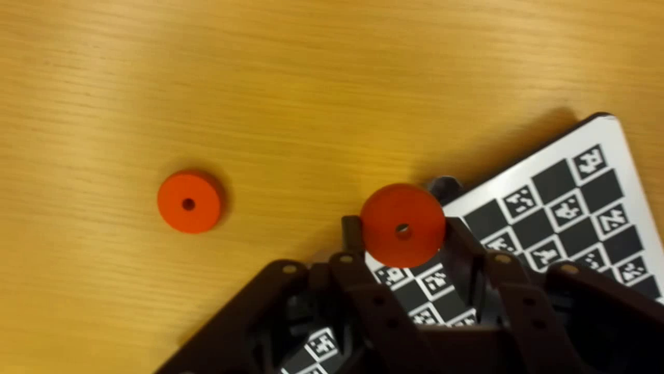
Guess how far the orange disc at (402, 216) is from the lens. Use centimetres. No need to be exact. 16 cm
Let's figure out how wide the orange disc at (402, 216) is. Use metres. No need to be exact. 0.03 m
